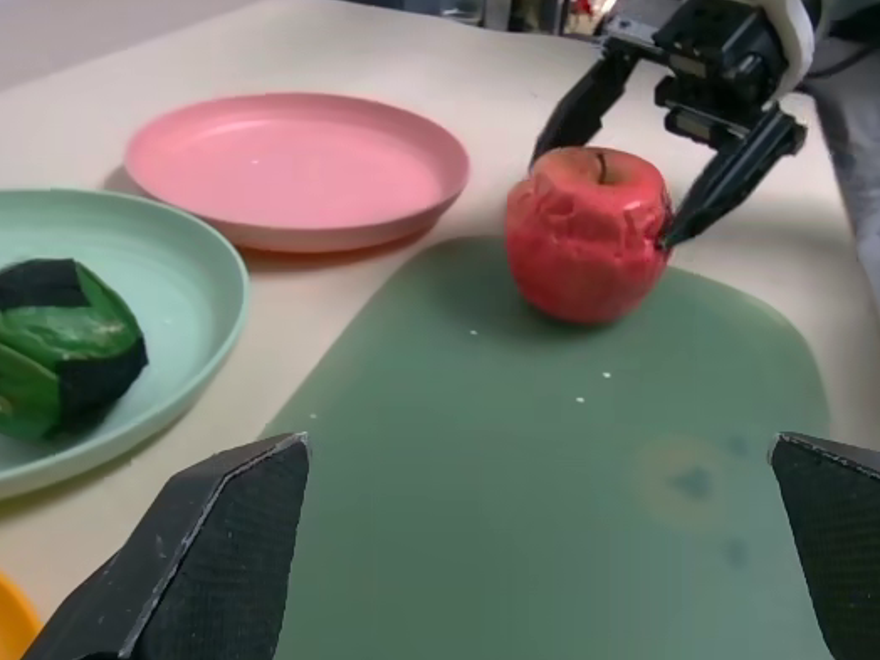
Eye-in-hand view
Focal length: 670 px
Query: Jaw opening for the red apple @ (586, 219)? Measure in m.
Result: Best guess: 0.064 metres.
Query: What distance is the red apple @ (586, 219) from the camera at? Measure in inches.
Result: 10.4 inches or so.
